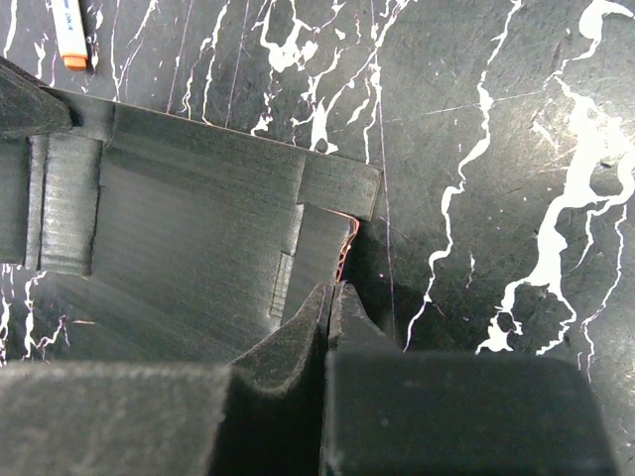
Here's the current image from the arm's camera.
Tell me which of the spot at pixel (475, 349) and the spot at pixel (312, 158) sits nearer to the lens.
the spot at pixel (475, 349)
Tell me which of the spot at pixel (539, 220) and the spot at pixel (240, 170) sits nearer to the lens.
the spot at pixel (539, 220)
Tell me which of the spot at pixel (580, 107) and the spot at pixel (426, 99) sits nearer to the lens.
the spot at pixel (580, 107)
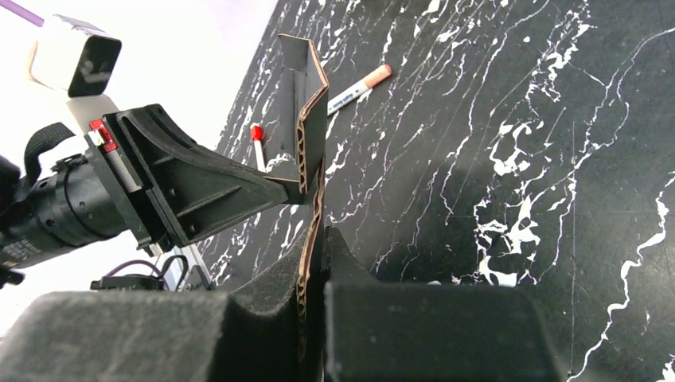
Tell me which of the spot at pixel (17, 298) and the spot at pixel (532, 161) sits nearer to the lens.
the spot at pixel (532, 161)
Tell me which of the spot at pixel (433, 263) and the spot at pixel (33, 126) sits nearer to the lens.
the spot at pixel (433, 263)
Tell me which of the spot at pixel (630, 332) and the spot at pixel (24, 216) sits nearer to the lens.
the spot at pixel (630, 332)
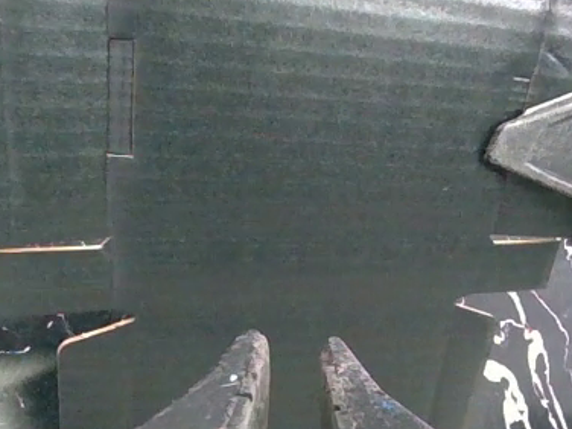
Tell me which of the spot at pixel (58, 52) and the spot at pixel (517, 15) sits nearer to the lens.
the spot at pixel (58, 52)
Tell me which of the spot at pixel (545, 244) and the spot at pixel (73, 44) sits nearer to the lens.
the spot at pixel (73, 44)
